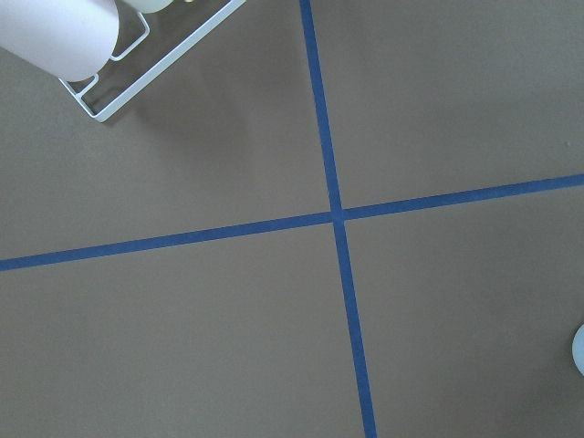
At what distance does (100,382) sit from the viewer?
378 millimetres

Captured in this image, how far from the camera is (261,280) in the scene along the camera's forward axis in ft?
1.233

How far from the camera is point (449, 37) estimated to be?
381 mm

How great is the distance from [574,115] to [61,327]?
1.618 ft

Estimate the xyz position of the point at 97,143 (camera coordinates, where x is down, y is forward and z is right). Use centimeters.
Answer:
(-7.3, 39.6, -18.2)

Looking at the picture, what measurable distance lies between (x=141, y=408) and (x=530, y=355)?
0.338m

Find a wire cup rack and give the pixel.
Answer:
[137,64]

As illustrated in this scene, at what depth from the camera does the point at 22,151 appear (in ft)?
1.313

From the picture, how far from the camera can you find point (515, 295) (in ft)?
1.181

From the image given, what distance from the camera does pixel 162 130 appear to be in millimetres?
392

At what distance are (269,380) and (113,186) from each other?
0.737ft

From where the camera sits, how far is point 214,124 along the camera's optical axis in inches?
15.33

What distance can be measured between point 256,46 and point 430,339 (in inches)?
12.00

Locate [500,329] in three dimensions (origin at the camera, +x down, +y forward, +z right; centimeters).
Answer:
(9.2, 35.9, 17.6)

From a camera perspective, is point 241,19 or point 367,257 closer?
point 367,257

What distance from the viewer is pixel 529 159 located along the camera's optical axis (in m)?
0.368

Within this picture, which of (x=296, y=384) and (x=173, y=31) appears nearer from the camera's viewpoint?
(x=296, y=384)
